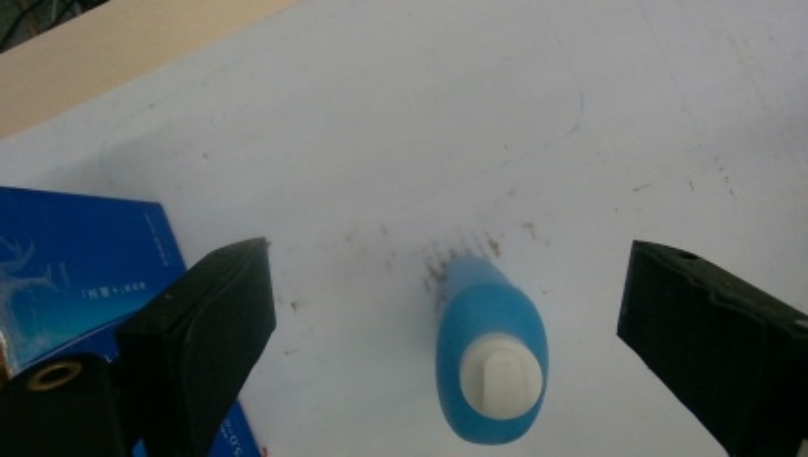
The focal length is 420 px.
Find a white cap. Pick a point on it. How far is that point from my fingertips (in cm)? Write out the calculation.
Where the fingertips would meet: pixel (439, 256), depth ~ 11.4 cm
White cap: pixel (500, 368), depth ~ 15.8 cm
Forward = object depth - fingertip depth = 15.8 - 11.4 = 4.4 cm
Right of the fingertips ~ 2.7 cm
Down from the fingertips ~ 4.6 cm
Total distance = sqrt(forward**2 + right**2 + down**2) = sqrt(4.4**2 + 2.7**2 + 4.6**2) = 6.9 cm
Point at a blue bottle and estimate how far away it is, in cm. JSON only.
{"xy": [492, 337], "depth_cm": 16.8}
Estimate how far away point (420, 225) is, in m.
0.355
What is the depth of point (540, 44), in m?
0.348
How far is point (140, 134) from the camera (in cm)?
37.4
